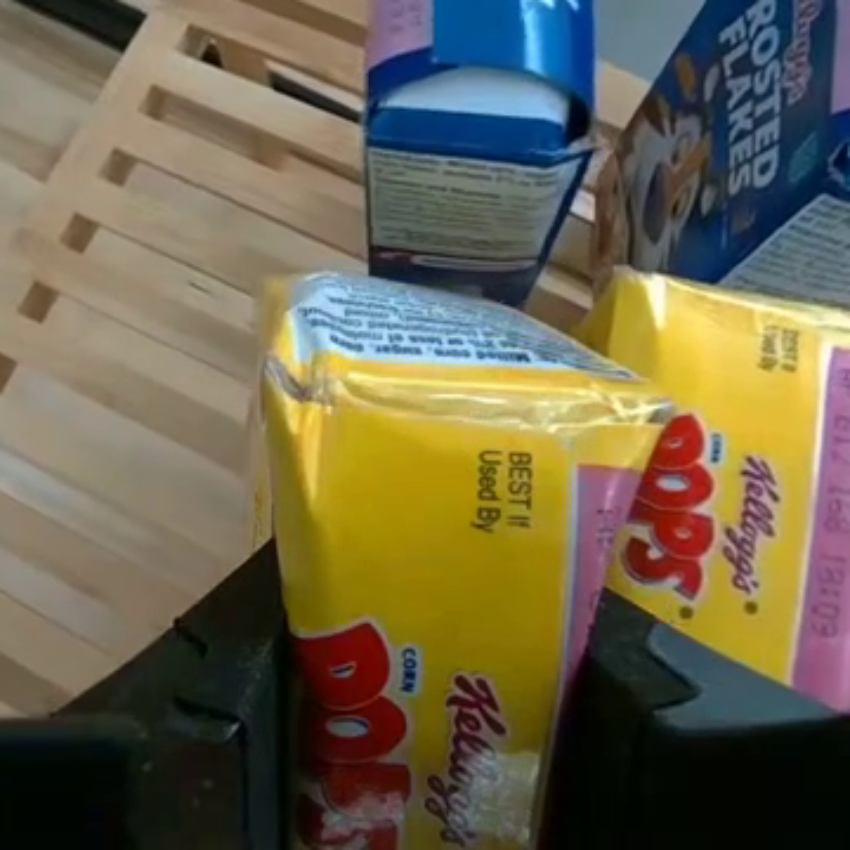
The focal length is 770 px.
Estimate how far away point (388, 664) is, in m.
0.072
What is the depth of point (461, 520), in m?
0.069
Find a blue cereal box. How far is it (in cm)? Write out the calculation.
Location: (482, 62)
Edge pixels: (367, 152), (589, 152)
Size in pixels = 589 − 367 = 222 px
Real size ≈ 3.6 cm
Depth = focal length × real size ÷ size in pixels = 770 × 3.6 ÷ 222 = 12.5 cm
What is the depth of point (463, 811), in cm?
7.5
